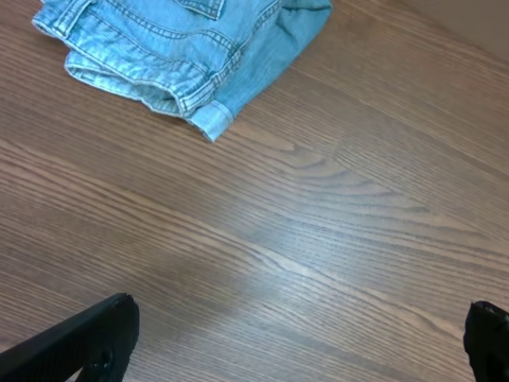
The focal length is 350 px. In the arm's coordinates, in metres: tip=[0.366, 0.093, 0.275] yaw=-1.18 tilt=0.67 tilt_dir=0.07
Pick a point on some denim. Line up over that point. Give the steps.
Denim: at (183, 54)
Spot straight below the gripper: (236, 268)
Error right in the image ~ -0.062 m
Error up in the image ~ 0.201 m
Image right, in the arm's axes = (cos(yaw), sin(yaw)) = (cos(-1.18), sin(-1.18)) = (0.381, -0.925)
Image up, in the arm's axes = (-sin(yaw), cos(yaw)) = (0.925, 0.381)
Move = error right * image right + error up * image up = -0.062 * (0.381, -0.925) + 0.201 * (0.925, 0.381) = (0.162, 0.134) m
Target = tip + move = (0.366, 0.093) + (0.162, 0.134) = (0.528, 0.227) m
Length of the move = sqrt(0.162**2 + 0.134**2) = 0.210 m
Lined up before moving (within 0.02 m)? 0.210 >= 0.02, so no
